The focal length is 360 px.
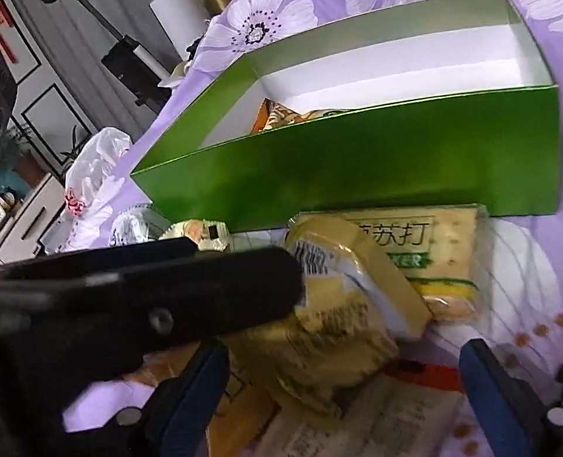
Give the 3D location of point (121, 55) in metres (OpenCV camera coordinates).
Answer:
(-0.649, -0.666, 1.180)

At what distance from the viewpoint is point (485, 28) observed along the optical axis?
0.235 meters

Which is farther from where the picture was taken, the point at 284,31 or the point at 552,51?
the point at 284,31

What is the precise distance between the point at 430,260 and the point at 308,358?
6.9 centimetres

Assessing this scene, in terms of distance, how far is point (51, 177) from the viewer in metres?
1.832

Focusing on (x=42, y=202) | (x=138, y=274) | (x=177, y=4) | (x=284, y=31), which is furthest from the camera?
(x=42, y=202)

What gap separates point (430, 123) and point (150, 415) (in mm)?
140

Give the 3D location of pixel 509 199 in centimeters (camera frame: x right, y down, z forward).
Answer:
(10.5, -1.5, 14.3)

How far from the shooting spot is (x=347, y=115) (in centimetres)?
14.6

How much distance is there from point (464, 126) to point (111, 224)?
0.379 meters

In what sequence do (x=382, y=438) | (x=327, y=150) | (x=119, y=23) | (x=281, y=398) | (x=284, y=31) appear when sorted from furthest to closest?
1. (x=119, y=23)
2. (x=284, y=31)
3. (x=327, y=150)
4. (x=281, y=398)
5. (x=382, y=438)

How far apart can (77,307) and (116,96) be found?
2.147m

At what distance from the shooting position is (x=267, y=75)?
36.7 cm

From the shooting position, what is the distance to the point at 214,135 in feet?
1.054

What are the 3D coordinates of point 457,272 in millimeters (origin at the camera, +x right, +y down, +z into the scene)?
(69, 17, 129)

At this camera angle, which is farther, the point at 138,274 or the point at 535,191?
the point at 535,191

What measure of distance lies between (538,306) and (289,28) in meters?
0.613

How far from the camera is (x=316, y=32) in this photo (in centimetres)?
30.7

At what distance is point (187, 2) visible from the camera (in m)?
1.003

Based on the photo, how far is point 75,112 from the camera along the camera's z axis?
2.102m

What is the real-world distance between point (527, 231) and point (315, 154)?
10.9cm

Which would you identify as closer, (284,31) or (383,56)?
(383,56)

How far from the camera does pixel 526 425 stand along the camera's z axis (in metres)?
0.056
